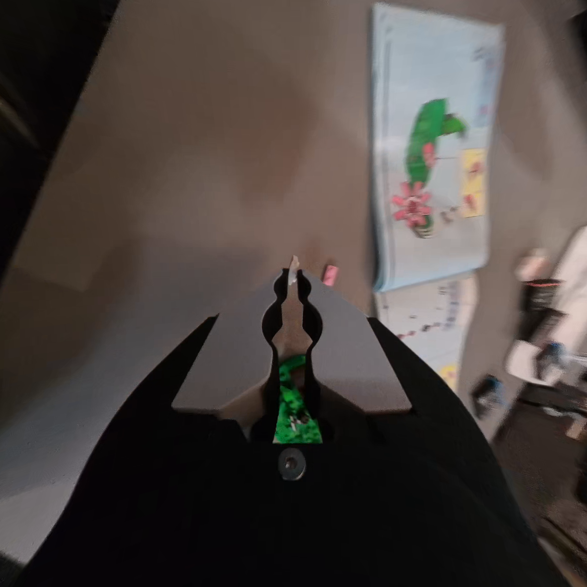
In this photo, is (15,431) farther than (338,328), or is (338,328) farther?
(15,431)

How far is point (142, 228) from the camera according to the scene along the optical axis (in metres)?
0.144

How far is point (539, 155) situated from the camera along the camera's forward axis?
0.256 metres

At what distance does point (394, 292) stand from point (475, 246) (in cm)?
9.4

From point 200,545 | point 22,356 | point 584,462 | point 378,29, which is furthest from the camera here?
point 584,462

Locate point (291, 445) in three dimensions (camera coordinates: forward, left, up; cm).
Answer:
(5.4, 0.0, -3.3)

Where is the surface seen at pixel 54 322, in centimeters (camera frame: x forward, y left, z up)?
(14.0, 13.6, -1.6)

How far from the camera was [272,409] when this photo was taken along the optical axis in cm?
7.9

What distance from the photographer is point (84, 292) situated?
0.141 metres

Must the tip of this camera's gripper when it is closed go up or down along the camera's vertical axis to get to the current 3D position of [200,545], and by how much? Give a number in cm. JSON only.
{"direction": "down", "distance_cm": 5.5}

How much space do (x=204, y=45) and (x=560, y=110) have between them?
345mm

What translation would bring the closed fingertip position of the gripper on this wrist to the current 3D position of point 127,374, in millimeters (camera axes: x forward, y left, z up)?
(9, 109, -67)

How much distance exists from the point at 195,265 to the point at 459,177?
235 mm

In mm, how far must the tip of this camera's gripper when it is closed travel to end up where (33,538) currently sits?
252

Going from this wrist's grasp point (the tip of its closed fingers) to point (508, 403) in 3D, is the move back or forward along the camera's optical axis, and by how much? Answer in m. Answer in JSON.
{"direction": "forward", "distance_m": 0.224}

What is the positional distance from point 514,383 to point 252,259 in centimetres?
43.9

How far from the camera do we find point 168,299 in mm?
159

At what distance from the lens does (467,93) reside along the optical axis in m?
0.201

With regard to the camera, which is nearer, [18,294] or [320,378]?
[320,378]

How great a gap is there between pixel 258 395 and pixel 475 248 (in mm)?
260

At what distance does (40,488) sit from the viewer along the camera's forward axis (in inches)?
6.33

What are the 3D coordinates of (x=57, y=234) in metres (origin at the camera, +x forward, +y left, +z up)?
(0.130, 0.125, 0.031)

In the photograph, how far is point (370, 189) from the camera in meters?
0.193

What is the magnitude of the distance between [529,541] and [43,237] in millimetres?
205

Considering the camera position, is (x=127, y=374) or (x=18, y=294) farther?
(x=127, y=374)

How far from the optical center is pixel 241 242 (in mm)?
167

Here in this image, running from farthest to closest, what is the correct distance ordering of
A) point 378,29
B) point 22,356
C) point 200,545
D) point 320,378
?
point 378,29
point 22,356
point 320,378
point 200,545
